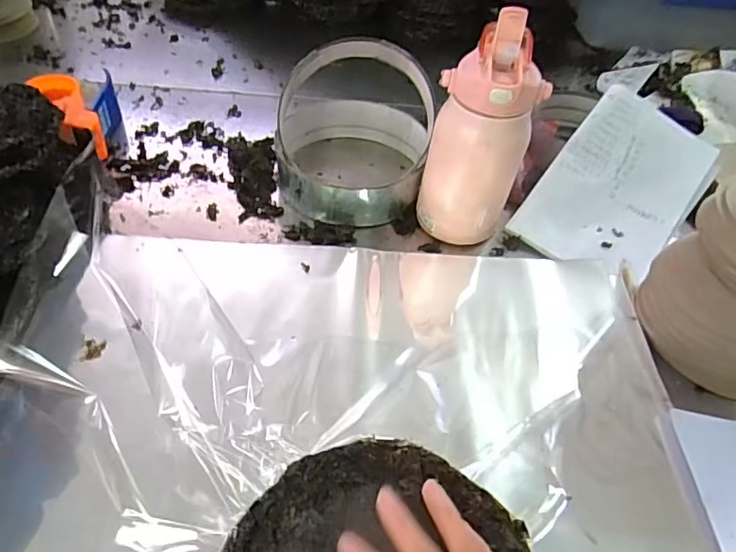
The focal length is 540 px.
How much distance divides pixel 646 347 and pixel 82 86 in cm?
78.2

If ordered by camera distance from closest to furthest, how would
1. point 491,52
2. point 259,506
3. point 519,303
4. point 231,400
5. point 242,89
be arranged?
1. point 259,506
2. point 231,400
3. point 491,52
4. point 519,303
5. point 242,89

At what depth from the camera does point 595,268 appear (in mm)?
640

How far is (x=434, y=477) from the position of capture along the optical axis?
37.0 cm

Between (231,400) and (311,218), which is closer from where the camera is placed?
(231,400)

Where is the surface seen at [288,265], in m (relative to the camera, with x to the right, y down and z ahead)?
(-0.091, -0.012, 0.606)

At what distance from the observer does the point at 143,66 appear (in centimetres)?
86.1

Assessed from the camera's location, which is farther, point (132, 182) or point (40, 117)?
point (132, 182)

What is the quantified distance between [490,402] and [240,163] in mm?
430

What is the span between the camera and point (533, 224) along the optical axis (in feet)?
2.198

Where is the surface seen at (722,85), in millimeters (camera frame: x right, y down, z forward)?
(542, -294, 875)

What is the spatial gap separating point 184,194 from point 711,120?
0.781m

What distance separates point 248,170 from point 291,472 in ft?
1.443

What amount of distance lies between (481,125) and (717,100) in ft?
1.824

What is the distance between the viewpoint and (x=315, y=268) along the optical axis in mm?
603

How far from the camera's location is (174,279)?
0.568 meters

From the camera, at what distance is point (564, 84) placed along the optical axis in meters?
0.960

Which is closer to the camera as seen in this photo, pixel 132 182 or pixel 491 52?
pixel 491 52

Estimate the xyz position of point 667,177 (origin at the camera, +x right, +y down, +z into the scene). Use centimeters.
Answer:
(36.4, -12.1, 69.0)

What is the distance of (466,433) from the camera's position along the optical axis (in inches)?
19.87

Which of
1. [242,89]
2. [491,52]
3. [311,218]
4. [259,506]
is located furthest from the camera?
[242,89]

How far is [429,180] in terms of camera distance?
635mm

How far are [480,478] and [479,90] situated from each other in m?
0.355
